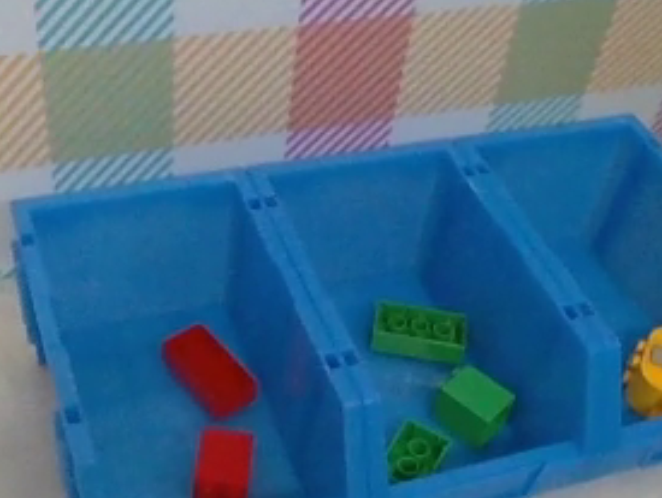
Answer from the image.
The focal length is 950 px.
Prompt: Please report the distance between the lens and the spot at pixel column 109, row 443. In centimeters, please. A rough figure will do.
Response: The depth is 58 centimeters.

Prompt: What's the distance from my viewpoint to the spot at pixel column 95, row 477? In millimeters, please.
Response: I'd say 452 millimeters.

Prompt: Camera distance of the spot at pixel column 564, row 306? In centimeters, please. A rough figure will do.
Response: Its depth is about 57 centimeters.

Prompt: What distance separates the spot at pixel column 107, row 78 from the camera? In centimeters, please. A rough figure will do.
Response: Around 63 centimeters.

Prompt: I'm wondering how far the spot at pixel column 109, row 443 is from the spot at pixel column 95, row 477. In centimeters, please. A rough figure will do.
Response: It comes to 13 centimeters.

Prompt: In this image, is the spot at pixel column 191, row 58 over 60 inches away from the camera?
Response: No.

